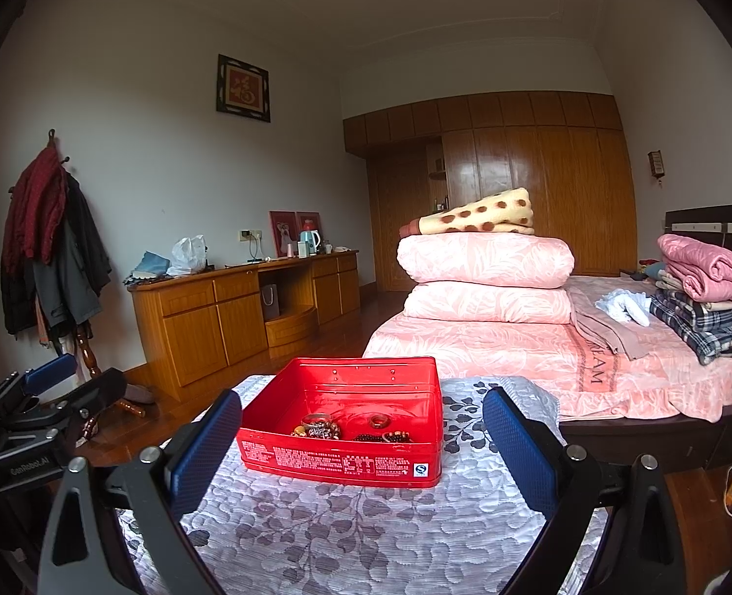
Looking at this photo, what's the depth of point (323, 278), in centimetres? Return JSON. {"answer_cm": 270.3}
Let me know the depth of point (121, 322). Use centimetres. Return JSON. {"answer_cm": 146.7}
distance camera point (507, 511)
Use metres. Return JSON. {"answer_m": 0.221}
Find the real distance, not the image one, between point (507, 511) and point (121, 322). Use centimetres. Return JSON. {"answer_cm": 213.1}
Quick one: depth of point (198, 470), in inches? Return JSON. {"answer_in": 2.8}
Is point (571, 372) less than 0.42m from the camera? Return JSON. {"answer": false}
